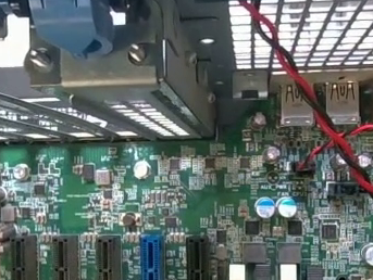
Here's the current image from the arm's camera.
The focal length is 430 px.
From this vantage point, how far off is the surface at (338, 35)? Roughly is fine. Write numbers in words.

Twelve centimetres.

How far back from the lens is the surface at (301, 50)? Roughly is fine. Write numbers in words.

Thirteen centimetres.

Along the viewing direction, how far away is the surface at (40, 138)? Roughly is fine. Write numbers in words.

Twenty centimetres.

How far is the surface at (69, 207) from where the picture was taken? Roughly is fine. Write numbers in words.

Twenty centimetres.

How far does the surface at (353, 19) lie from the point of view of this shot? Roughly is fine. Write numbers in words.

Eleven centimetres.

